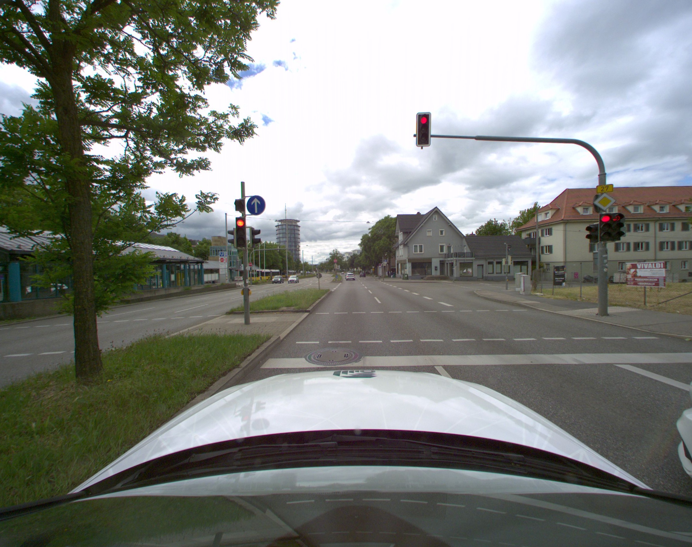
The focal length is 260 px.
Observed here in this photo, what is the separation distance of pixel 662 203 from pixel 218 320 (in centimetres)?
6226

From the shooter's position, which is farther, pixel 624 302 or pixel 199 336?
pixel 624 302

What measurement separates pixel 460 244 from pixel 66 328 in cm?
4515

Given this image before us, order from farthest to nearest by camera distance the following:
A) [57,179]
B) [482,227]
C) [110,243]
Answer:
1. [482,227]
2. [110,243]
3. [57,179]

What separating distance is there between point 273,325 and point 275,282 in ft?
146

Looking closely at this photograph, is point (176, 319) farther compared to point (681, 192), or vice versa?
point (681, 192)

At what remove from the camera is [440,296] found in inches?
638

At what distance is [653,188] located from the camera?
1715 inches

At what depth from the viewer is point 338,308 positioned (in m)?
11.2

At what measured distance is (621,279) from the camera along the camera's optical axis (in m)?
9.88

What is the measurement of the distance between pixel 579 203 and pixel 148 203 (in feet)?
178

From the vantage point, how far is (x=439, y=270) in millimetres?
43629

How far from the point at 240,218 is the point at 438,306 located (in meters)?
8.72

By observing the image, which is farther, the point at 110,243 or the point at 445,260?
the point at 445,260

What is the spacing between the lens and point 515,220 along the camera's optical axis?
5579 cm

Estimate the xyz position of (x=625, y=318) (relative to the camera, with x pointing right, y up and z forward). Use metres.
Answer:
(8.08, -1.36, 7.61)

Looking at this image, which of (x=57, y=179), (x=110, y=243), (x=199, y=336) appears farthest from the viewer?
(x=199, y=336)

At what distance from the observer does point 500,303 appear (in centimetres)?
1220

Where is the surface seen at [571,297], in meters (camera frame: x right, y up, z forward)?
(10.35, -1.17, 12.12)

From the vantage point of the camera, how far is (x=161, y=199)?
385cm

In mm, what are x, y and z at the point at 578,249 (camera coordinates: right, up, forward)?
(34578, 3411, 39331)

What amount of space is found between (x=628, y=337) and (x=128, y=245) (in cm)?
981

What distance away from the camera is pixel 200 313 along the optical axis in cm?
1091
